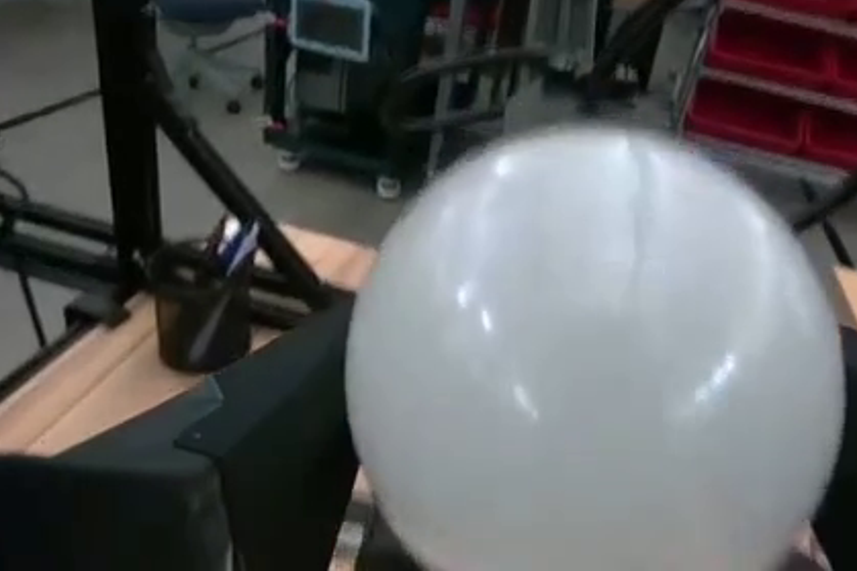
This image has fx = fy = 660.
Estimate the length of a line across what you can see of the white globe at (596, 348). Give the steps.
Real size ~ 5.5 cm
Opposite edges: (348, 348), (837, 348)
Apparent size = 837 - 348 = 489 px
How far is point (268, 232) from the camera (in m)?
0.612
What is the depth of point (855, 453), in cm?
7.9
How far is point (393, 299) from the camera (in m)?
0.074
